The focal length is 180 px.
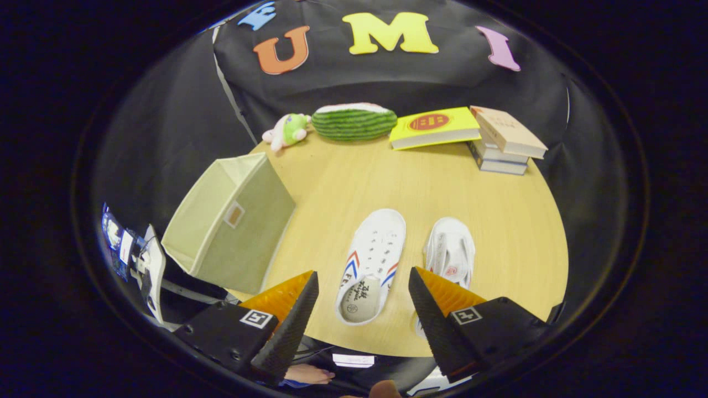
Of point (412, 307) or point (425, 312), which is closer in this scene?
point (425, 312)

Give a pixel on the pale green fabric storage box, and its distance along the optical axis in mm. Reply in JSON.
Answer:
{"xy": [232, 221], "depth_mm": 231}

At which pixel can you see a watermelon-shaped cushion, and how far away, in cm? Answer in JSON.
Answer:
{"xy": [354, 121], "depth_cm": 49.7}

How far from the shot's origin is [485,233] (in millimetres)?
297

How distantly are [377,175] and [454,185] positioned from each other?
20.6 centimetres

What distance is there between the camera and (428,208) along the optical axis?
1.207 feet

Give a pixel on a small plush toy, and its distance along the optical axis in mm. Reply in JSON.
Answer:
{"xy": [287, 131], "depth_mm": 571}

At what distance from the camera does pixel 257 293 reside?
274mm

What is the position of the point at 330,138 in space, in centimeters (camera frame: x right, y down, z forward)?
(-10.0, -25.0, 58.1)

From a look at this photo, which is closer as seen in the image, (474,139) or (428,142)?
(474,139)

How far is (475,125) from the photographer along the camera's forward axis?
0.370 metres

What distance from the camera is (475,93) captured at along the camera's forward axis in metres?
0.487

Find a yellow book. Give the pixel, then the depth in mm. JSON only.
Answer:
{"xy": [434, 128], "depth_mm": 451}

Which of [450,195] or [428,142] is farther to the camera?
[428,142]

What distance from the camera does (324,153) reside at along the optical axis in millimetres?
581

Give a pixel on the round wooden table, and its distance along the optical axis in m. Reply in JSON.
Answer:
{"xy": [354, 182], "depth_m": 0.456}

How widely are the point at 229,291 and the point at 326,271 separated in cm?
23.5

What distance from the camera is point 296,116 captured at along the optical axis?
0.583 metres

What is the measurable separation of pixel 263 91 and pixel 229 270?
96.4 centimetres

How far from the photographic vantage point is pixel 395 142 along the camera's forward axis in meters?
0.514

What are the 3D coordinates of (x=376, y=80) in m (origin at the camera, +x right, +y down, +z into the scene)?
(0.074, -0.573, 0.572)

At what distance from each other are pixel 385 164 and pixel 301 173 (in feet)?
0.827
